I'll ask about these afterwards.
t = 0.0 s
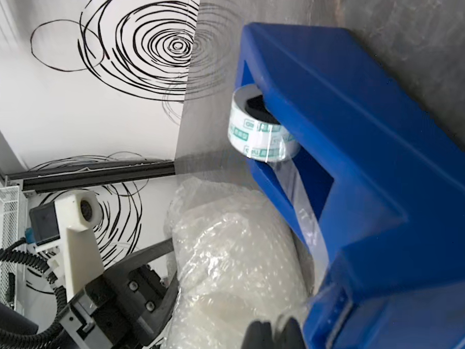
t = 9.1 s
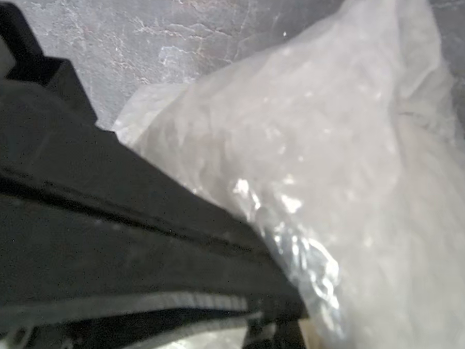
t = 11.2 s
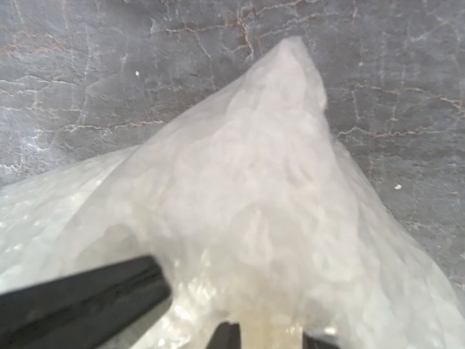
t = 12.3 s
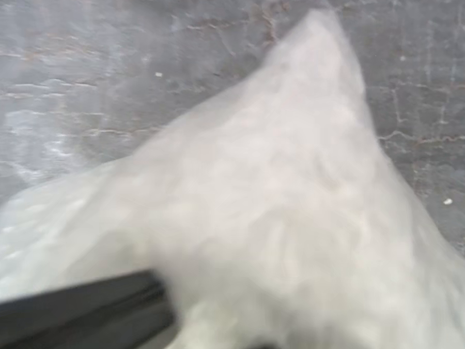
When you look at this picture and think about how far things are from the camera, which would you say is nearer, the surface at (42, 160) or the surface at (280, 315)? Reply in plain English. That's the surface at (280, 315).
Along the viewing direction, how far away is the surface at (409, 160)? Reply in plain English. 13.5cm from the camera.
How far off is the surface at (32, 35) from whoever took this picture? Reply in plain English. Approximately 18.3cm.
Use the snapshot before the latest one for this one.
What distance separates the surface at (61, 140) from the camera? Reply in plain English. Around 20.0cm.
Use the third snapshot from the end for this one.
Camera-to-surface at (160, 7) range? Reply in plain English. Close to 22.1cm.
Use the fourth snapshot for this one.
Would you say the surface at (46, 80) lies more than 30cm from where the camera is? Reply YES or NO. NO
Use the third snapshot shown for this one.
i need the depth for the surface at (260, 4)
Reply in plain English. Somewhere near 14.6cm.
